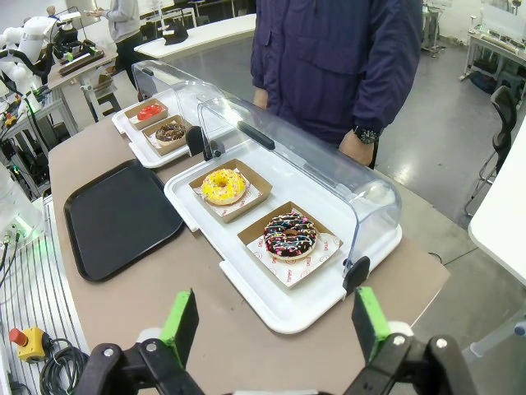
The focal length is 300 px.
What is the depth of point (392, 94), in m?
0.591
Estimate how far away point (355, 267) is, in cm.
41.6
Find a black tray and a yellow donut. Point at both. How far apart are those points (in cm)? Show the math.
Black tray: pixel (121, 216), depth ≈ 64.3 cm
Yellow donut: pixel (223, 185), depth ≈ 63.6 cm
Offset across the image ≈ 25.8 cm
Depth offset = 64.3 − 63.6 = 0.7 cm
Distance = √(offset across the image² + depth offset²) = √(25.8² + 0.7²) = 25.8 cm
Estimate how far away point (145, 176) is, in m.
0.734
